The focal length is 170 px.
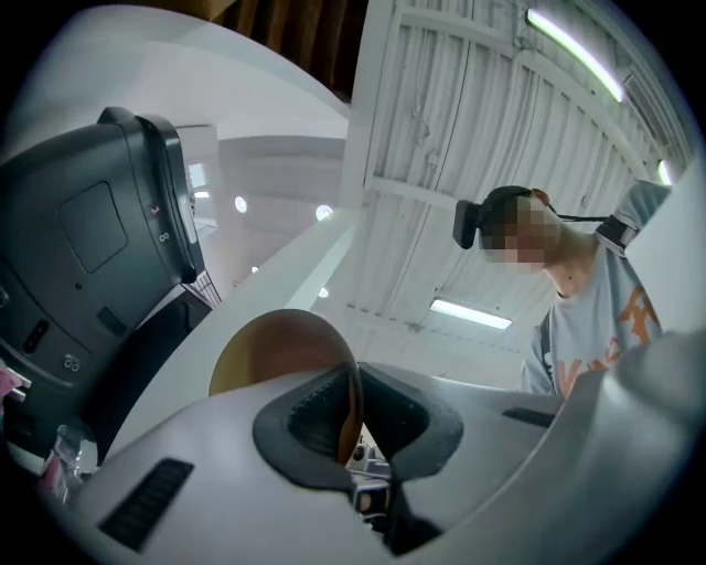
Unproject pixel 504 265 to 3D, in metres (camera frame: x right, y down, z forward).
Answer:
(1.802, -0.201, 1.551)

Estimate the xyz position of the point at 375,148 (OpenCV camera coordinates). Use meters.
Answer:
(0.198, -1.081, 1.128)

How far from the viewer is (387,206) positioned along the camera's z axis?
1.612 metres

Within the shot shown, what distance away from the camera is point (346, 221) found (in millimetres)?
1233

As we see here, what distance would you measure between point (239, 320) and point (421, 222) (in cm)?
174.0

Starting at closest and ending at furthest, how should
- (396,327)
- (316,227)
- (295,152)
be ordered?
(316,227), (396,327), (295,152)

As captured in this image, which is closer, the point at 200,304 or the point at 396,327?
the point at 200,304

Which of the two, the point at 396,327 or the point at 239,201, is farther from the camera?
the point at 239,201

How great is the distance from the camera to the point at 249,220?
4316 mm

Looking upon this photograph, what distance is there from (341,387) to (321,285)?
2.672 feet

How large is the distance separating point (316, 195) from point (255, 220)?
2148 mm

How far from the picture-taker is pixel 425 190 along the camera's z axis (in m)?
1.286

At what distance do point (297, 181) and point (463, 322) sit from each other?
4272 mm

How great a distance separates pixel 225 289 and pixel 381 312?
654.4 centimetres

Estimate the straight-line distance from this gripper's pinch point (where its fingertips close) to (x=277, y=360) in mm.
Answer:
73

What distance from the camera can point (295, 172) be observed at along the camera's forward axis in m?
3.232

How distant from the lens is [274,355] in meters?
0.127

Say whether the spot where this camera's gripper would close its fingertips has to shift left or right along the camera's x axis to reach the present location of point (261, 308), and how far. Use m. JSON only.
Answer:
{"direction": "left", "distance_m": 0.312}

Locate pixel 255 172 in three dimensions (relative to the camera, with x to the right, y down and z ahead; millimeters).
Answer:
(-2407, -2771, 3430)

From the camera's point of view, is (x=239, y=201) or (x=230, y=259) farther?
(x=230, y=259)

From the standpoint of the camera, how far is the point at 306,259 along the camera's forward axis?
30.54 inches

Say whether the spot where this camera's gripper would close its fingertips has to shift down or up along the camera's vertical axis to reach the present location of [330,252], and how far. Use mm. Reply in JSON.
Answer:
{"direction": "up", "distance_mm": 215}

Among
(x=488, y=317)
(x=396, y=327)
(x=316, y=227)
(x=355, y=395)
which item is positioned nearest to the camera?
(x=355, y=395)

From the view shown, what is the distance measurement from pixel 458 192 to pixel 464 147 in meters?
0.422

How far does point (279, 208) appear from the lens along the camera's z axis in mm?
3862

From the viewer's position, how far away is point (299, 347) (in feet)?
0.413

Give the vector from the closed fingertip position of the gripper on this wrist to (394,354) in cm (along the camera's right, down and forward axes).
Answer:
(87.6, 142.5, 308.7)
